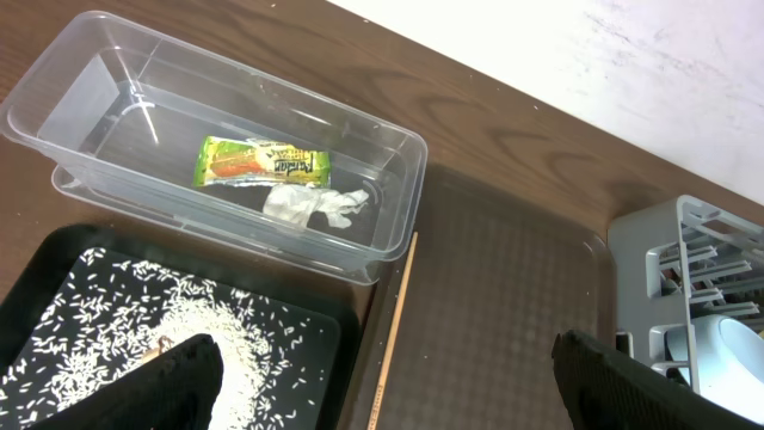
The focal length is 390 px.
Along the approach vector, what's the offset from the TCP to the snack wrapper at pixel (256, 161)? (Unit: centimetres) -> 32.1 cm
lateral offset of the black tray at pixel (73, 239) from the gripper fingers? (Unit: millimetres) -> 279 mm to the left
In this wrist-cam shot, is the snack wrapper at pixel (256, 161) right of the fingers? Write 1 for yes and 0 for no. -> 0
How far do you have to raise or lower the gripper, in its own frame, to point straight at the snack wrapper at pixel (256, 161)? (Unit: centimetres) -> 5.7 cm down
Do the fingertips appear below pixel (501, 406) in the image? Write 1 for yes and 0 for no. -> 0
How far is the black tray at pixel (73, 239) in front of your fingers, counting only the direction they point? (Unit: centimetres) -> 22.8 cm
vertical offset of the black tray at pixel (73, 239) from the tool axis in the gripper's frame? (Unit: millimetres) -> 99 mm down
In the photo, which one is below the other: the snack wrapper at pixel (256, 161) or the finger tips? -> the finger tips
